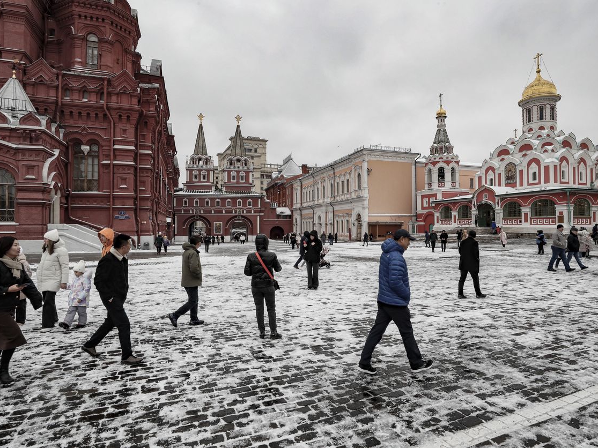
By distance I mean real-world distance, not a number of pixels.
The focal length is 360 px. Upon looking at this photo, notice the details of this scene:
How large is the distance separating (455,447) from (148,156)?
3085 cm

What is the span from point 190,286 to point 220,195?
55.3 meters

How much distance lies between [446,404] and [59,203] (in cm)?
2805

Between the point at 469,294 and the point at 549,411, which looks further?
the point at 469,294

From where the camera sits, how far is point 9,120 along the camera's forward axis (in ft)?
73.7

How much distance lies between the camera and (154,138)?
104 ft

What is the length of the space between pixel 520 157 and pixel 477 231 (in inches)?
439

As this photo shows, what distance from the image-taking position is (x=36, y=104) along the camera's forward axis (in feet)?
87.0

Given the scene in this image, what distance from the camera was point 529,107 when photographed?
4521cm

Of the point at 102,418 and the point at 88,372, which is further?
the point at 88,372

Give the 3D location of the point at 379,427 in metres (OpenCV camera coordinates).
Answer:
(0.71, 1.77, 3.11)

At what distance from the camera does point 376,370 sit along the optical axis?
4.31 m

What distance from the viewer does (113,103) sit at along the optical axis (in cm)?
2778

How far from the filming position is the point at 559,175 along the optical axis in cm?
3627

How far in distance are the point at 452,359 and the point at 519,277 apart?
28.0 feet

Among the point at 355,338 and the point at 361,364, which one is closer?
the point at 361,364

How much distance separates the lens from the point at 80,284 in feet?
20.4

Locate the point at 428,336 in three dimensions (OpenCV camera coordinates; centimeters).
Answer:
(204, 177, 561)

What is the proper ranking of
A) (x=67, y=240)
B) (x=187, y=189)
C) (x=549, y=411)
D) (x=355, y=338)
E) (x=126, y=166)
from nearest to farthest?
(x=549, y=411) < (x=355, y=338) < (x=67, y=240) < (x=126, y=166) < (x=187, y=189)

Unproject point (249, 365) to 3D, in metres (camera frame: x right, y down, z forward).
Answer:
(-0.62, 1.79, 4.60)

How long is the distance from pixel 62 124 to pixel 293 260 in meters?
20.3

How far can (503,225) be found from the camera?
38.3m

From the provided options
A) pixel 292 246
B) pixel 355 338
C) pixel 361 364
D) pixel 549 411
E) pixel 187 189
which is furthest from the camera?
pixel 187 189
